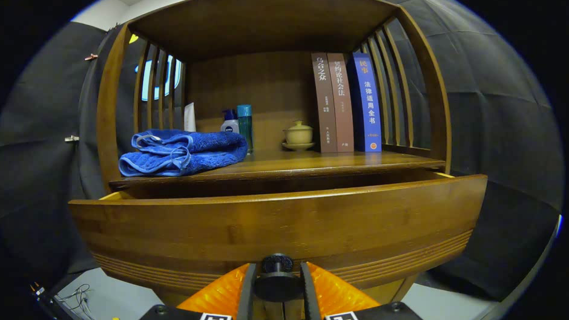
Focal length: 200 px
**Question:** Depth estimate for the drawer @ (275, 230), please.
(A) 12.7 centimetres (B) 3.6 centimetres (C) 6.8 centimetres (D) 1.9 centimetres
**Answer:** A

**Question:** Can you tell how far the spot at pixel (183, 60) is from the camera?
(A) 33.1 centimetres (B) 49.0 centimetres
**Answer:** B

**Question:** How much distance lies between the drawer @ (275, 230) and the spot at pixel (139, 271), point to point?
(A) 14.8 centimetres (B) 25.4 centimetres
**Answer:** A

**Question:** please estimate depth for the spot at pixel (229, 248)
(A) 50.3 centimetres (B) 12.7 centimetres (C) 25.3 centimetres (D) 100.2 centimetres
**Answer:** B

**Question:** Tell me how far into the scene the spot at pixel (408, 60) sits, measured from the camera.
(A) 72.8 centimetres (B) 48.4 centimetres (C) 32.1 centimetres (D) 21.3 centimetres
**Answer:** A

